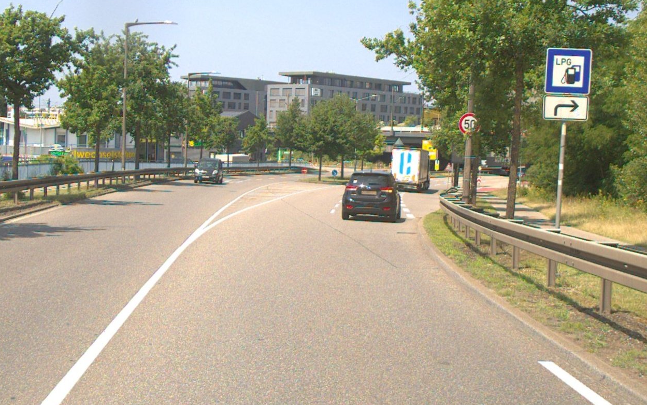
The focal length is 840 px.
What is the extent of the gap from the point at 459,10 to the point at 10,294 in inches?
393

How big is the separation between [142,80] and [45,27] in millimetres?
25616

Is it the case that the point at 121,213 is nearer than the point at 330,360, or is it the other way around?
the point at 330,360

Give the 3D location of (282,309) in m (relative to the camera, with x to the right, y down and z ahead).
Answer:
(-0.46, 1.12, 9.26)

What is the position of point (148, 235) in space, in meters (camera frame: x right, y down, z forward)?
(-3.70, 0.67, 17.55)

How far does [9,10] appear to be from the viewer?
26841 millimetres

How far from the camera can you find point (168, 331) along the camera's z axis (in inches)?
308

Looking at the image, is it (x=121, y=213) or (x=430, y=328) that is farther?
(x=121, y=213)

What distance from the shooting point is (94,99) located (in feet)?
130

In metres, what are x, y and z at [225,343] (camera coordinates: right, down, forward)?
(-0.87, 1.18, 7.37)

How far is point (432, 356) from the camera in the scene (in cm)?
712

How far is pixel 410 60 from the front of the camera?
28585mm

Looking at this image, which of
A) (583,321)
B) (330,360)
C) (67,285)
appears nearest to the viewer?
(330,360)

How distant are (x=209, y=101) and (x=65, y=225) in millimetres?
59045

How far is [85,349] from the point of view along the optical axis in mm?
6898

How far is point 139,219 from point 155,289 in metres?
12.3

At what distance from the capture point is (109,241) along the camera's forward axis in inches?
627

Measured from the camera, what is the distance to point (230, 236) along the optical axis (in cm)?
1828

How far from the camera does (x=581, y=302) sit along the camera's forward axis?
9704mm

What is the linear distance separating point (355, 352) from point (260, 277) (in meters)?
4.86

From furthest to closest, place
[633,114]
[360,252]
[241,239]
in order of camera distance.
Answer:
1. [633,114]
2. [241,239]
3. [360,252]

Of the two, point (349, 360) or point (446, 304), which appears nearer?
point (349, 360)

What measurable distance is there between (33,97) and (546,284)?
21234 millimetres
